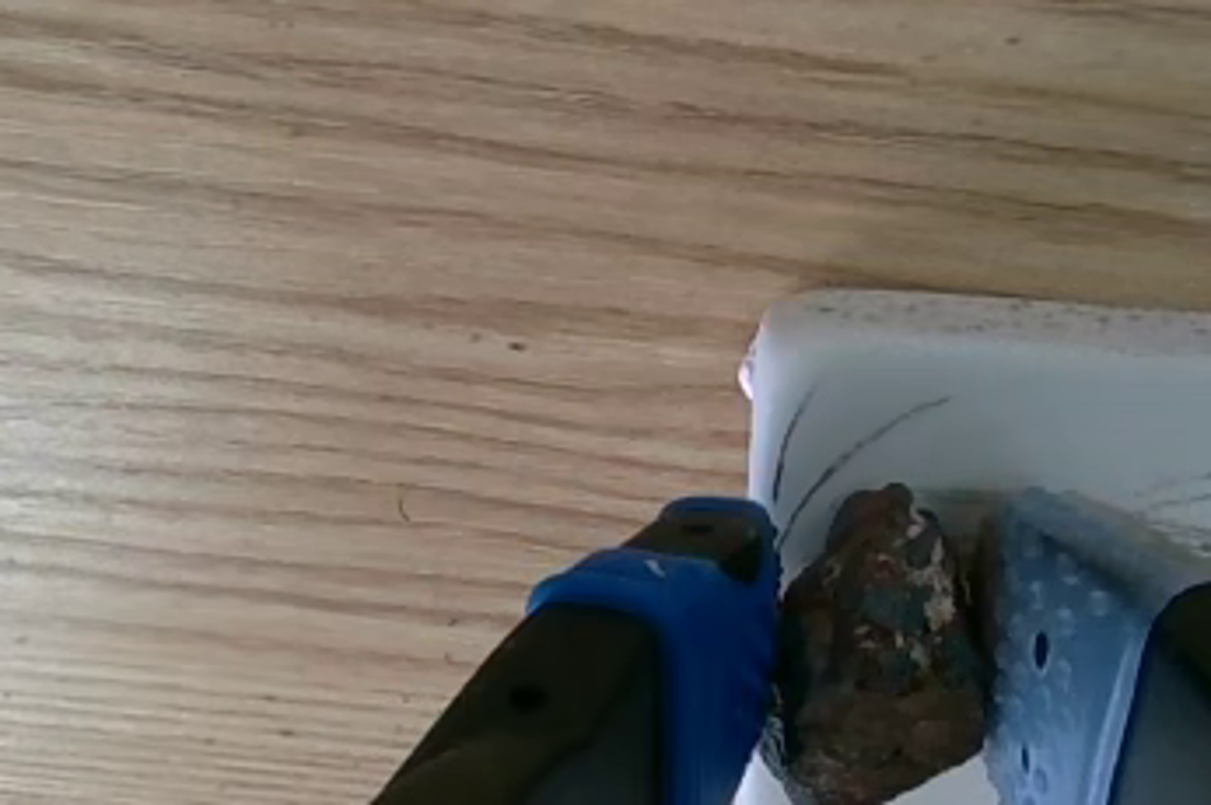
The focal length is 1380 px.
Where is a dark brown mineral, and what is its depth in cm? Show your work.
Location: (876, 663)
Endpoints: (774, 673), (972, 627)
Apparent span = sqrt((972 - 774)^2 + (673 - 627)^2) = 203 px
Real span: about 2.0 cm
Depth = focal length * real span / apparent span = 1380 * 2.0 / 203 = 13.6 cm
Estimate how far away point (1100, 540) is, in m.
0.122
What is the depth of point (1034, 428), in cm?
11.5
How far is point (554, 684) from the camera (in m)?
0.103
